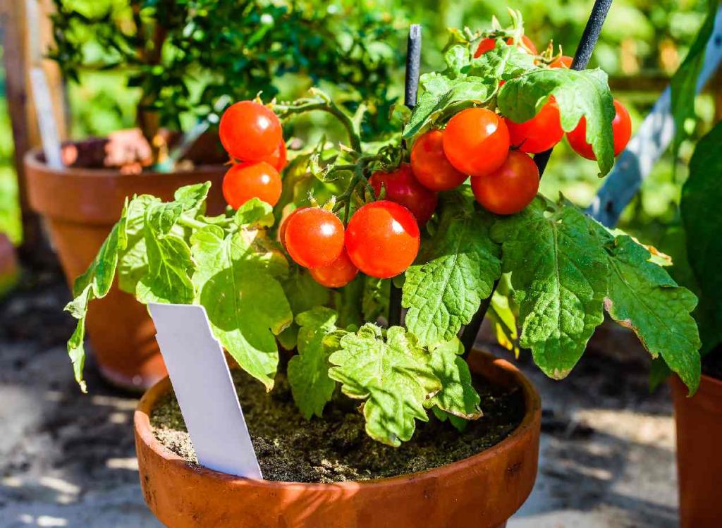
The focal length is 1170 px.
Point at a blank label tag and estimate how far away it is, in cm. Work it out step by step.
Position in the image: (204, 389)
Endpoints: (170, 304), (240, 476)
Span in the image = √((240 − 170)² + (476 − 304)²) = 186 px
True span ≈ 7.8 cm
Depth = focal length × true span ÷ span in the image = 1170 × 7.8 ÷ 186 = 49.1 cm
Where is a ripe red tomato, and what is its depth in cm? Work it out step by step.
Position in the image: (383, 239)
Endpoints: (380, 278), (385, 200)
Span in the image = √((385 − 380)² + (278 − 200)²) = 78 px
True span ≈ 3.3 cm
Depth = focal length × true span ÷ span in the image = 1170 × 3.3 ÷ 78 = 49.5 cm
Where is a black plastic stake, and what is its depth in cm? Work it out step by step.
Position in the image: (410, 104)
Endpoints: (393, 325), (417, 24)
Span in the image = √((417 − 393)² + (325 − 24)²) = 302 px
True span ≈ 14.3 cm
Depth = focal length × true span ÷ span in the image = 1170 × 14.3 ÷ 302 = 55.4 cm
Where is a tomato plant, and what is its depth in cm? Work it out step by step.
Position in the image: (406, 250)
Endpoints: (77, 289), (649, 250)
Span in the image = √((649 − 77)² + (289 − 250)²) = 573 px
True span ≈ 25.1 cm
Depth = focal length × true span ÷ span in the image = 1170 × 25.1 ÷ 573 = 51.3 cm
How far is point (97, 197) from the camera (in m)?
0.868
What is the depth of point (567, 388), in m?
0.949
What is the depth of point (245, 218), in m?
0.538
